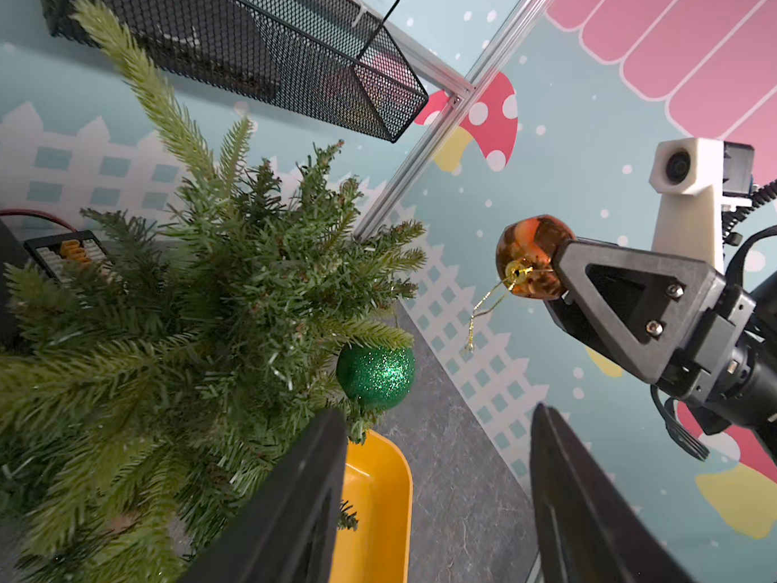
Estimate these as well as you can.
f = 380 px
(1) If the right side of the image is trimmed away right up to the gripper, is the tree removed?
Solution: No.
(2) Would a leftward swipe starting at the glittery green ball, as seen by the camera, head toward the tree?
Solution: Yes.
